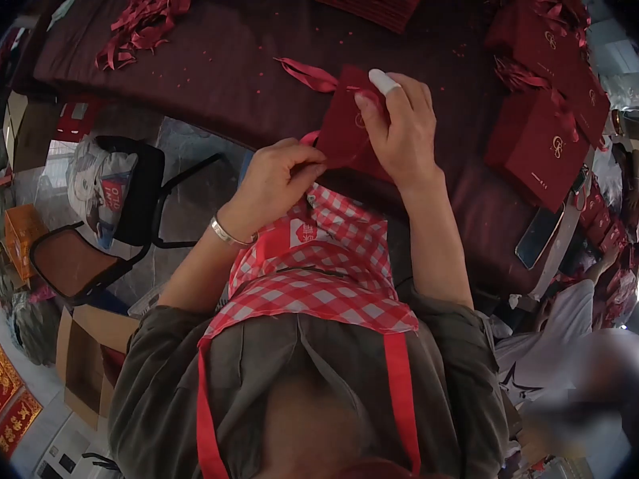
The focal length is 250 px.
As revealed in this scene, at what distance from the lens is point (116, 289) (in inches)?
51.12

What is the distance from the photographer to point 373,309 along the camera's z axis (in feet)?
0.730

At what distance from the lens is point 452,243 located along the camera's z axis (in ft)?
0.890

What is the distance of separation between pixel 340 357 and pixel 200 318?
172mm

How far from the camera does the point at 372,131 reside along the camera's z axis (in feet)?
0.776

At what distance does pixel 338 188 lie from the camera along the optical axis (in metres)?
0.408

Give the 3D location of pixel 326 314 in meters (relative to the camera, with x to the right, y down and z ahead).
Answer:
(0.006, 0.062, 0.195)

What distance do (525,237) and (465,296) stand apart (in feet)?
0.673

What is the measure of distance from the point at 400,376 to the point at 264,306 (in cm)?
12.9

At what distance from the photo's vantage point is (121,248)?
1.175 meters

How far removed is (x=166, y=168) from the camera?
108.5 cm

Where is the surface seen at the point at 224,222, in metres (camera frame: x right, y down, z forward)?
(-0.103, -0.019, 0.253)

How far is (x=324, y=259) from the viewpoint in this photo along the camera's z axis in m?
0.402

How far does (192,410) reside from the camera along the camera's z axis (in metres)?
0.136

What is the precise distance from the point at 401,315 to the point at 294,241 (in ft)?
0.917

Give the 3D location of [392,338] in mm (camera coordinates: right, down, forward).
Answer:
(62, 85, 191)

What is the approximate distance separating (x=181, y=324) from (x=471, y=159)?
456 mm
